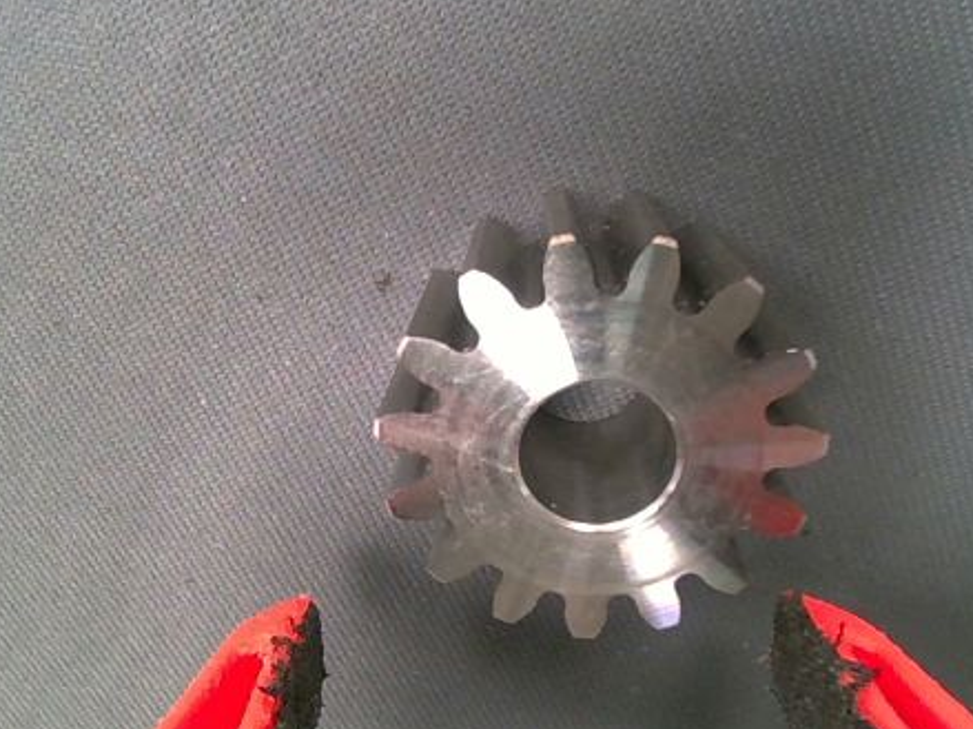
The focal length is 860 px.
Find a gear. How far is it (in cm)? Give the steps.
Pixel: (597, 444)
Opposite edges: (428, 569), (759, 305)
Apparent size = √((759 − 428)² + (569 − 305)²) = 423 px
True size ≈ 4.4 cm
Depth = focal length × true size ÷ apparent size = 860 × 4.4 ÷ 423 = 8.9 cm
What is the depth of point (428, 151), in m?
0.094
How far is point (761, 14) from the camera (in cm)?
8.7
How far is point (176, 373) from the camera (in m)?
0.107
